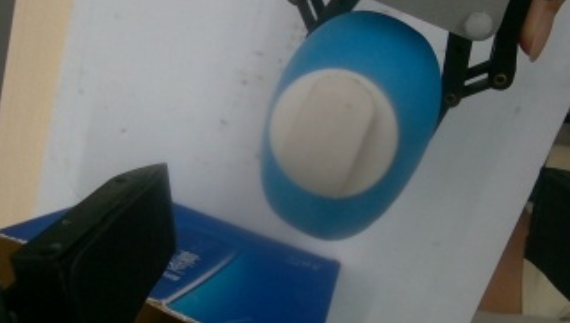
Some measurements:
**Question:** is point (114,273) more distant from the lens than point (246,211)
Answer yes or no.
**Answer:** No

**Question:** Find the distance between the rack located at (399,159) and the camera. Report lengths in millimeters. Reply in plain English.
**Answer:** This photo doesn't show any rack.

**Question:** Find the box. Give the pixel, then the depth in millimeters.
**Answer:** (236,282), 317 mm

